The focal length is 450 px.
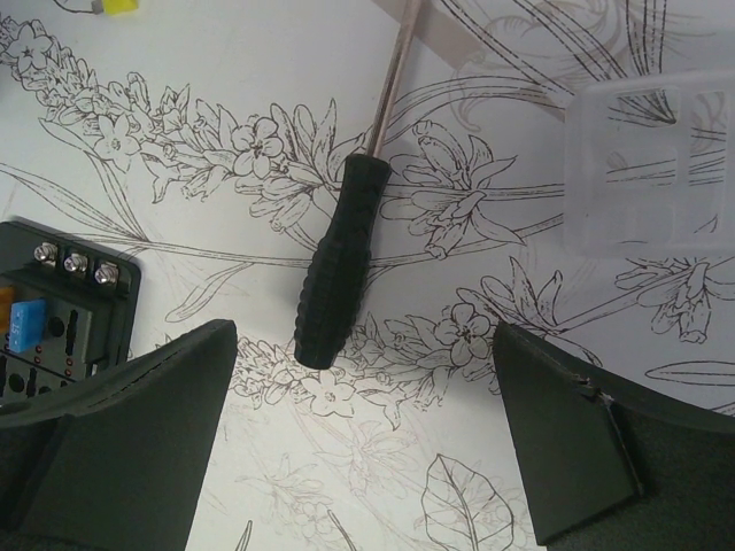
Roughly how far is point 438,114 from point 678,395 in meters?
0.12

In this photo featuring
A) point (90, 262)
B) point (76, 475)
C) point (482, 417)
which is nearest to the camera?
point (76, 475)

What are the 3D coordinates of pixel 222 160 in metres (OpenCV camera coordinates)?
(-0.056, -0.045, 0.170)

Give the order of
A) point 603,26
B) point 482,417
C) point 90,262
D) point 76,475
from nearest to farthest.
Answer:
point 76,475
point 603,26
point 482,417
point 90,262

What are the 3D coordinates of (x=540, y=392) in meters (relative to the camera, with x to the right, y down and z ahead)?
(0.043, 0.029, 0.114)

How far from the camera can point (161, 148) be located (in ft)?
0.58

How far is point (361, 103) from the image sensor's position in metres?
0.16

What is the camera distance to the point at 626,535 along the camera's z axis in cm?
7.8

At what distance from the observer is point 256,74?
16.3cm

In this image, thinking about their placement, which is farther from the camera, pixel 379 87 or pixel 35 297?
pixel 35 297

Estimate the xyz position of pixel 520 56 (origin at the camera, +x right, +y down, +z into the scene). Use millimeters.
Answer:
(48, -71, 143)

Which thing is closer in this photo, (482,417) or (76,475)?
(76,475)

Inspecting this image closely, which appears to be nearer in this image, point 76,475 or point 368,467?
point 76,475

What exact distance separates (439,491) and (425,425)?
27mm

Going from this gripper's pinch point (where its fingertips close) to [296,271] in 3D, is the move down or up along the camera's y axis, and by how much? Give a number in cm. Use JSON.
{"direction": "up", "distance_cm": 2.0}

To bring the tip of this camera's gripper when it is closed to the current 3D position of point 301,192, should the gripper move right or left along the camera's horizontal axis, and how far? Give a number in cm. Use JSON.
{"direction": "left", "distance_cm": 2.0}

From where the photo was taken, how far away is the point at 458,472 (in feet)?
0.55

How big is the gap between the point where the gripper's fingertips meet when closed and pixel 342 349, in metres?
0.02

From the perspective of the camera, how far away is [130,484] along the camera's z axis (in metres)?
0.08

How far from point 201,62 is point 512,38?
0.11 m

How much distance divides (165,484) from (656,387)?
14.8 cm

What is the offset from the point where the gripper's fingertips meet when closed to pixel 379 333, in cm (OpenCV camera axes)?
(0.9, 0.2, 1.7)

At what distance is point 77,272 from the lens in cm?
18.1

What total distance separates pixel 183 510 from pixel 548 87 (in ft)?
0.52

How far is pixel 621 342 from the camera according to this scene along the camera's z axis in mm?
148

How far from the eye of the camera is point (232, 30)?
0.16m

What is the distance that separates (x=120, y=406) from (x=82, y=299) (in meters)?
0.12
